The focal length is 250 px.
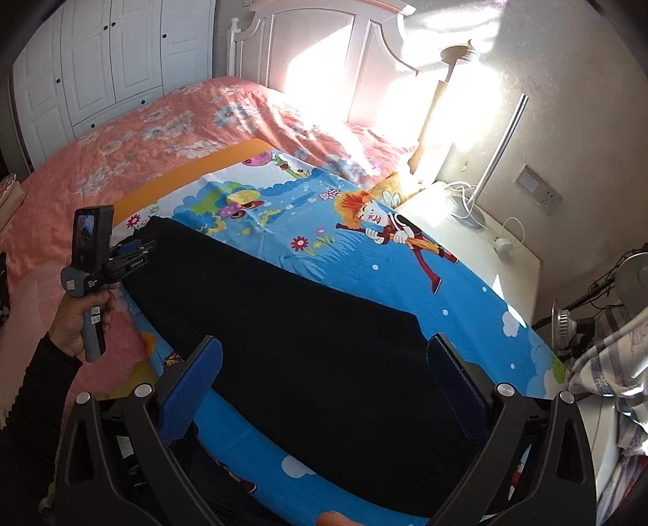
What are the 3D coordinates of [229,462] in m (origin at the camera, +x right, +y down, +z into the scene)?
(-0.136, 0.271, 0.252)

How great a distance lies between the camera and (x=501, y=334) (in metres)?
0.434

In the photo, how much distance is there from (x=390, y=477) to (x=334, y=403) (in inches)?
5.79

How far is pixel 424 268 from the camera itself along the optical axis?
20.10 inches

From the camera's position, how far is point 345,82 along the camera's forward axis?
0.825 m

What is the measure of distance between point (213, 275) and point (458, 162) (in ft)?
2.810

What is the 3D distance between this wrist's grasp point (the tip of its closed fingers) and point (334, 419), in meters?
0.240

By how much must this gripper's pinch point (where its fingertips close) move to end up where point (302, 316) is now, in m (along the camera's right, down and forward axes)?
(-0.039, 0.039, 0.268)

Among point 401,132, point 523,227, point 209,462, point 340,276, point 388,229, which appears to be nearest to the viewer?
point 209,462

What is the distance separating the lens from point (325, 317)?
0.399 metres

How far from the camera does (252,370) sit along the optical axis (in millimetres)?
329

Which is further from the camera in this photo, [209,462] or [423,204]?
[423,204]

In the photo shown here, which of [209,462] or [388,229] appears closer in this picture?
[209,462]

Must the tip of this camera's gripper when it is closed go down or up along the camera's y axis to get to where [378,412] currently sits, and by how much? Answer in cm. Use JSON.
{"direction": "down", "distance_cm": 16.7}

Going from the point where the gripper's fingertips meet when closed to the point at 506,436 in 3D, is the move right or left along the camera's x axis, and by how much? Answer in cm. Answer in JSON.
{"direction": "right", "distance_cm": 4.8}

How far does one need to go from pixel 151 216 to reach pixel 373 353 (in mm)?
583

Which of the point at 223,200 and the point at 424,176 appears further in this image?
the point at 424,176

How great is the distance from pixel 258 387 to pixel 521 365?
0.532 m

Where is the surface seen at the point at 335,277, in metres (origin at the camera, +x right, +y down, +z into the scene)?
(0.017, 0.016, 0.462)

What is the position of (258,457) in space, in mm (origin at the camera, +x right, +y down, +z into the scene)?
(-94, 261, 266)

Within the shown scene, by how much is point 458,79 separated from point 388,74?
0.880 feet

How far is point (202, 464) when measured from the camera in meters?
0.238

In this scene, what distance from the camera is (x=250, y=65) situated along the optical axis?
1106 millimetres

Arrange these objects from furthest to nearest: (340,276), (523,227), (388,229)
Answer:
(523,227)
(388,229)
(340,276)

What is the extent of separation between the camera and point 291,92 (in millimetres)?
1041

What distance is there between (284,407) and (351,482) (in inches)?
5.94

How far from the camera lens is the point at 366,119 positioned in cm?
87.8
